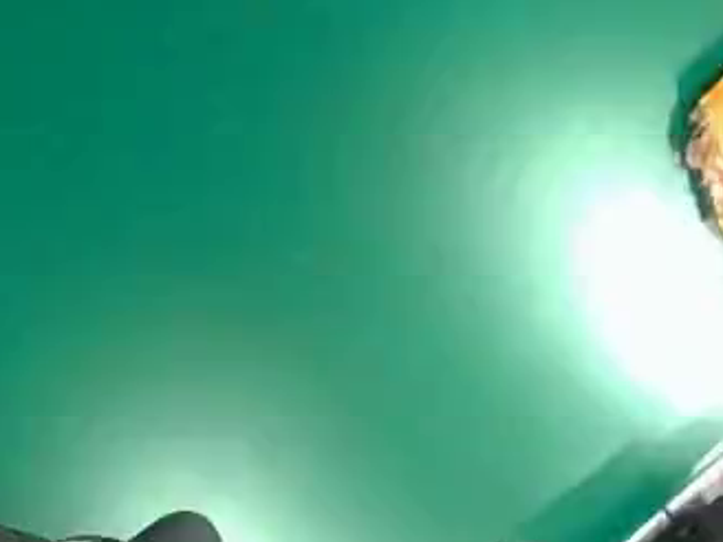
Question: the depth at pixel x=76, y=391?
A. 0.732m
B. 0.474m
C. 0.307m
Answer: C

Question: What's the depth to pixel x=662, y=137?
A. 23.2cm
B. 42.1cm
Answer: B

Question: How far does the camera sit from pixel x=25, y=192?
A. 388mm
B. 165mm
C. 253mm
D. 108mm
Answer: C

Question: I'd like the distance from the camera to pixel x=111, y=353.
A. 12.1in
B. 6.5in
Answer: A

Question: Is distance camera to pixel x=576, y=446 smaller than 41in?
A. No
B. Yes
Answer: B

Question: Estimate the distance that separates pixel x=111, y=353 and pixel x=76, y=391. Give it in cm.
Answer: 1.7cm.

